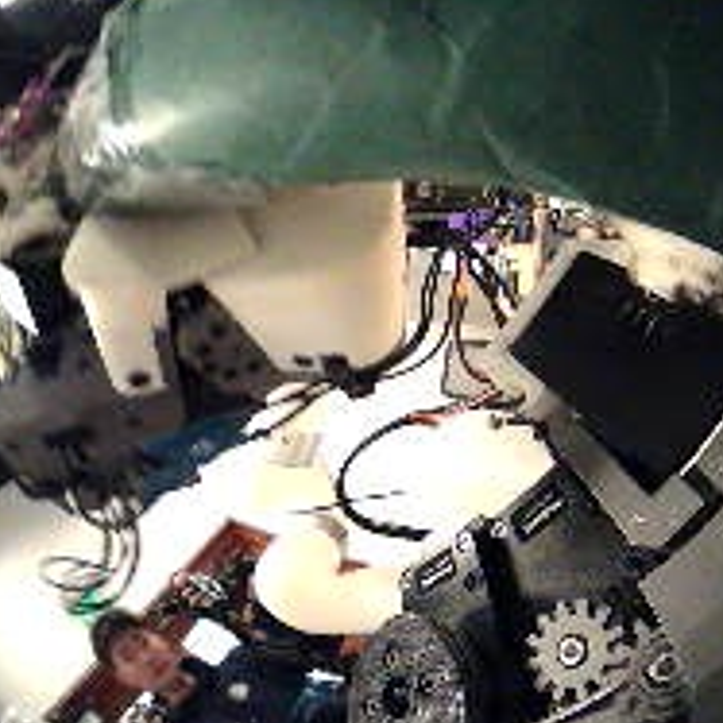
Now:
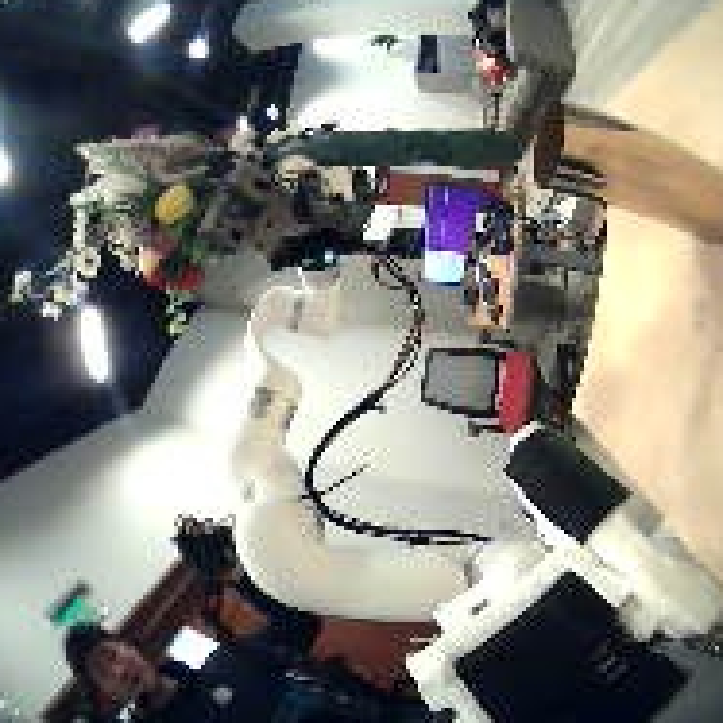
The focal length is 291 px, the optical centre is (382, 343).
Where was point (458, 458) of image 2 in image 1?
[478, 453]
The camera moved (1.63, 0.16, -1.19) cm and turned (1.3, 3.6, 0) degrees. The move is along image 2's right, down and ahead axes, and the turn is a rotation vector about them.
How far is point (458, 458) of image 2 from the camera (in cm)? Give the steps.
Same point in image 1: (478, 453)
Lens distortion: small
Without the rotation = (478, 453) rotated by (-1.3, -3.6, 0) degrees = (459, 458)
Disparity in x = 459 - 458 = 1 px, too small to triangulate
Depth by eye: about 196.8 cm
